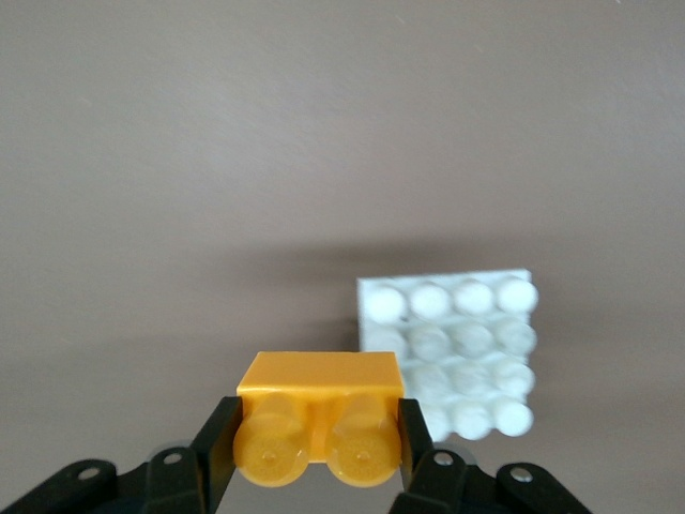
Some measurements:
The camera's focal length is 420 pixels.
Width across the yellow block, please.
Answer:
5.3 cm
How far does the camera sit from the yellow block?
Answer:
15.3 cm
